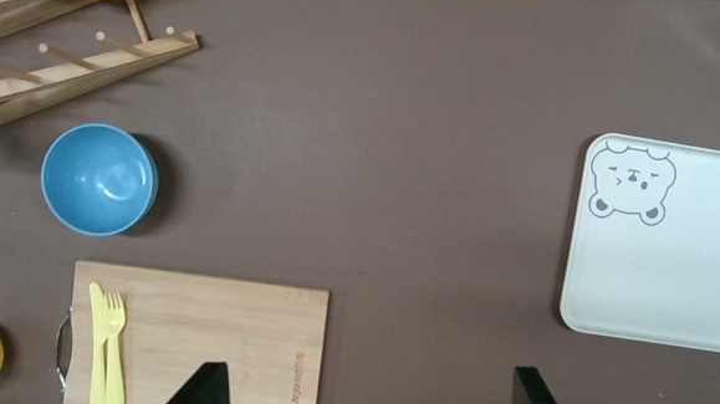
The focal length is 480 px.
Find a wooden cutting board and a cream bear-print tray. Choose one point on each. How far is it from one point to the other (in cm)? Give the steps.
Wooden cutting board: at (189, 321), depth ≈ 62.6 cm
Cream bear-print tray: at (684, 246), depth ≈ 63.9 cm
Difference in the image plane ≈ 66.1 cm
Depth difference = 63.9 - 62.6 = 1.3 cm
Total distance = √(difference in the image plane² + depth difference²) = √(66.1² + 1.3²) = 66.1 cm
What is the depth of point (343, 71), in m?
0.62
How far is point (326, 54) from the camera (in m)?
0.62
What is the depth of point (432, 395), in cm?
64.7
